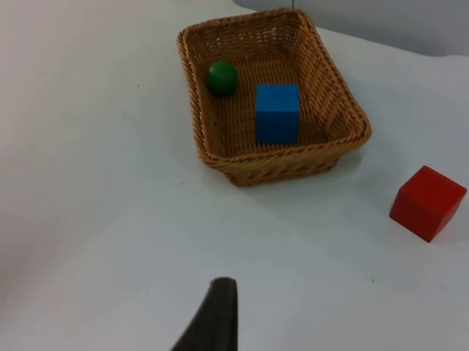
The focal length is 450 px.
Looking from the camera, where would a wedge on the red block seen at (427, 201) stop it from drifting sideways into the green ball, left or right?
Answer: left
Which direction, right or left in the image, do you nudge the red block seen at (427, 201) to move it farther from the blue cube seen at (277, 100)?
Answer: right
